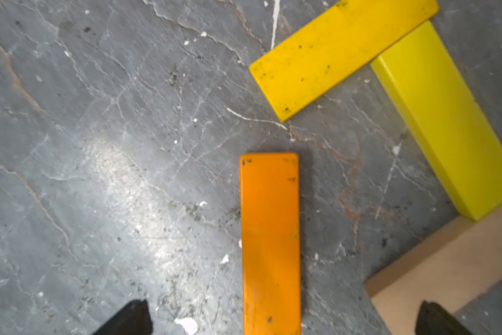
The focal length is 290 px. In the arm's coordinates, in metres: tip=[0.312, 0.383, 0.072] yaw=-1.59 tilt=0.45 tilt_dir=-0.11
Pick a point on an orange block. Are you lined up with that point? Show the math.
Orange block: pixel (269, 249)
Spot straight below the gripper: (285, 261)
Offset right in the picture ≈ -0.008 m
Offset up in the picture ≈ 0.006 m
Picture right, in the arm's axes = (cos(yaw), sin(yaw)) = (cos(-1.59), sin(-1.59)) = (-0.019, -1.000)
Picture up, in the arm's axes = (-sin(yaw), cos(yaw)) = (1.000, -0.019)
Move = offset right * picture right + offset up * picture up = -0.008 * (-0.019, -1.000) + 0.006 * (1.000, -0.019) = (0.006, 0.008) m
New position = tip + move = (0.312, 0.383) + (0.006, 0.008) = (0.318, 0.391) m
Distance to move = sqrt(0.006^2 + 0.008^2) = 0.010 m
Lined up (within 0.02 m)? 0.010 < 0.02, so yes
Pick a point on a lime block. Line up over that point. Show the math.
Lime block: pixel (445, 123)
Spot straight below the gripper: (285, 261)
Offset right in the picture ≈ 0.075 m
Offset up in the picture ≈ 0.062 m
Picture right, in the arm's axes = (cos(yaw), sin(yaw)) = (cos(-1.59), sin(-1.59)) = (-0.019, -1.000)
Picture up, in the arm's axes = (-sin(yaw), cos(yaw)) = (1.000, -0.019)
Move = offset right * picture right + offset up * picture up = 0.075 * (-0.019, -1.000) + 0.062 * (1.000, -0.019) = (0.061, -0.076) m
New position = tip + move = (0.312, 0.383) + (0.061, -0.076) = (0.373, 0.307) m
Distance to move = sqrt(0.061^2 + (-0.076)^2) = 0.097 m
Lined up to begin with (within 0.02 m)? 0.097 >= 0.02, so no
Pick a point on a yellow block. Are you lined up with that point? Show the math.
Yellow block: pixel (342, 38)
Spot straight below the gripper: (285, 261)
Offset right in the picture ≈ 0.025 m
Offset up in the picture ≈ 0.099 m
Picture right, in the arm's axes = (cos(yaw), sin(yaw)) = (cos(-1.59), sin(-1.59)) = (-0.019, -1.000)
Picture up, in the arm's axes = (-sin(yaw), cos(yaw)) = (1.000, -0.019)
Move = offset right * picture right + offset up * picture up = 0.025 * (-0.019, -1.000) + 0.099 * (1.000, -0.019) = (0.099, -0.027) m
New position = tip + move = (0.312, 0.383) + (0.099, -0.027) = (0.411, 0.356) m
Distance to move = sqrt(0.099^2 + (-0.027)^2) = 0.103 m
Lined up (within 0.02 m)? 0.103 >= 0.02, so no
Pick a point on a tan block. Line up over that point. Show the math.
Tan block: pixel (458, 267)
Spot straight below the gripper: (285, 261)
Offset right in the picture ≈ 0.084 m
Offset up in the picture ≈ -0.002 m
Picture right, in the arm's axes = (cos(yaw), sin(yaw)) = (cos(-1.59), sin(-1.59)) = (-0.019, -1.000)
Picture up, in the arm's axes = (-sin(yaw), cos(yaw)) = (1.000, -0.019)
Move = offset right * picture right + offset up * picture up = 0.084 * (-0.019, -1.000) + (-0.002) * (1.000, -0.019) = (-0.004, -0.084) m
New position = tip + move = (0.312, 0.383) + (-0.004, -0.084) = (0.308, 0.299) m
Distance to move = sqrt((-0.004)^2 + (-0.084)^2) = 0.084 m
Lined up to begin with (within 0.02 m)? 0.084 >= 0.02, so no
